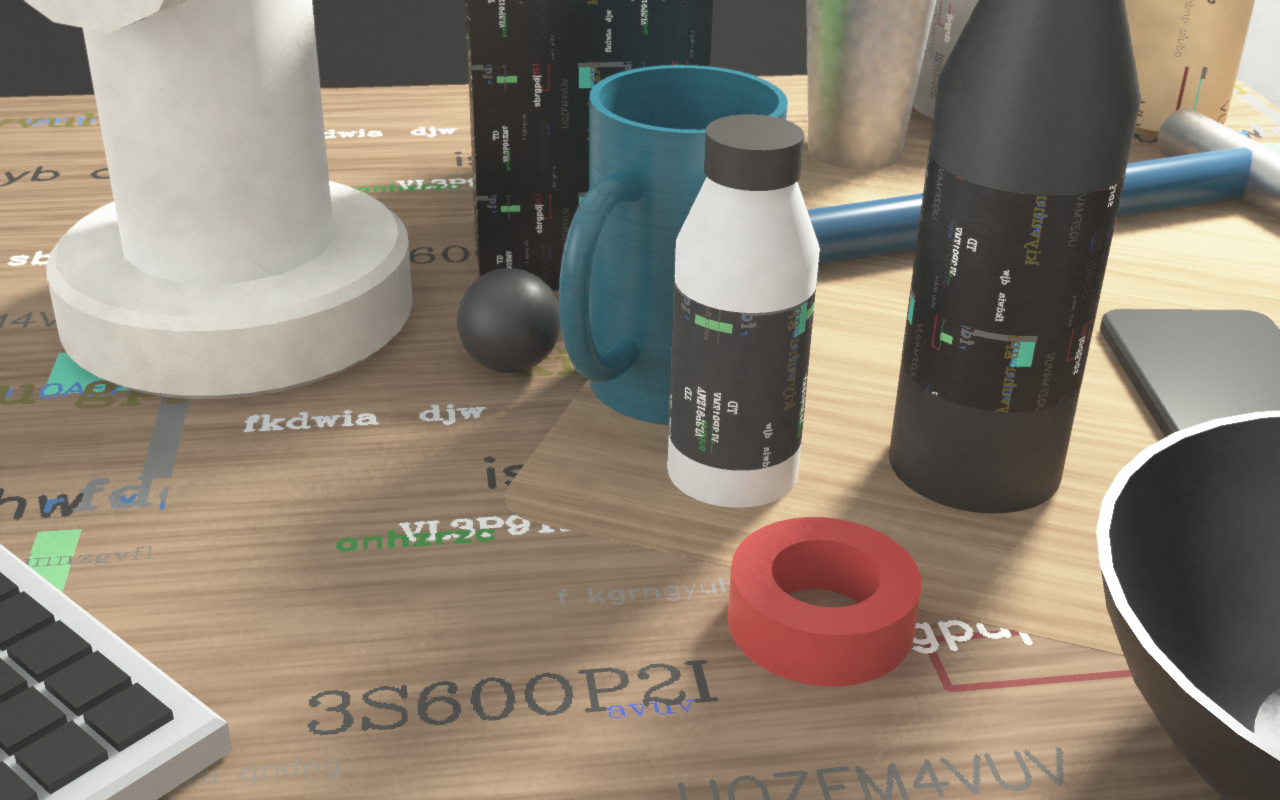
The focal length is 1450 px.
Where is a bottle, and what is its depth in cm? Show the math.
Pixel: (742, 318)
Endpoints: (730, 506), (756, 115)
Size in pixels = sqrt((756 - 730)^2 + (506 - 115)^2) = 392 px
Actual size ≈ 12.9 cm
Distance from the camera = focal length * actual size / size in pixels = 1450 * 12.9 / 392 = 47.7 cm
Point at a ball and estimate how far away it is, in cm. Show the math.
Pixel: (508, 320)
Endpoints: (509, 268), (509, 372)
Size in pixels = 372 - 268 = 104 px
Actual size ≈ 3.9 cm
Distance from the camera = focal length * actual size / size in pixels = 1450 * 3.9 / 104 = 54.4 cm
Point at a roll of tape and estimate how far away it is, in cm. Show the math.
Pixel: (817, 631)
Endpoints: (730, 587), (916, 615)
Size in pixels = sqrt((916 - 730)^2 + (615 - 587)^2) = 188 px
Actual size ≈ 5.4 cm
Distance from the camera = focal length * actual size / size in pixels = 1450 * 5.4 / 188 = 41.6 cm
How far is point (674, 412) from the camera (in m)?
0.484
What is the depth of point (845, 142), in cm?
73.5
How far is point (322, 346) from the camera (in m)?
0.541
